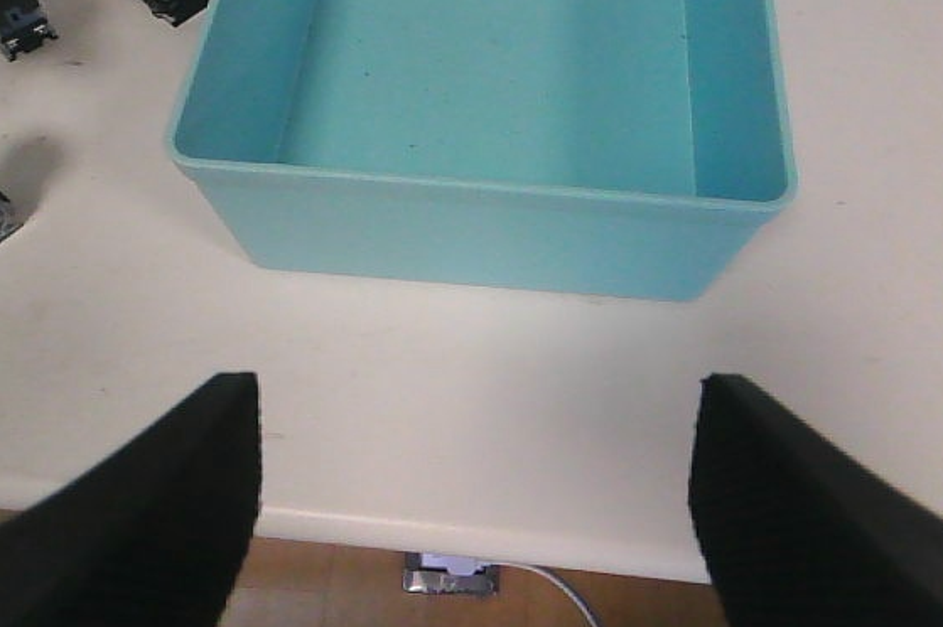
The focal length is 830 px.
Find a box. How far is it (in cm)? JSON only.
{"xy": [488, 66], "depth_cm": 46.3}
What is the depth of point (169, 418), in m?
0.097
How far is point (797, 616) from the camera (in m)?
0.086
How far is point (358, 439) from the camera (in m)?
0.368
